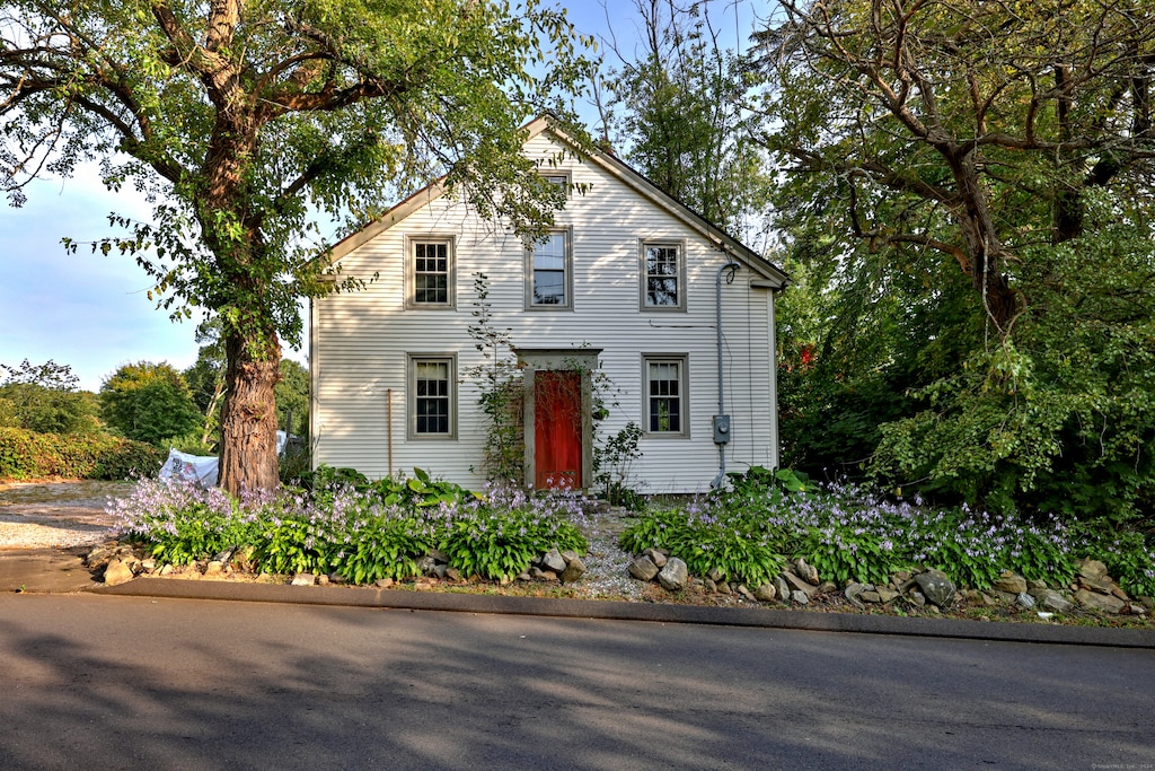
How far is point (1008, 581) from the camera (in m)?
7.746
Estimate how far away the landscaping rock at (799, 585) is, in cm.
769.1
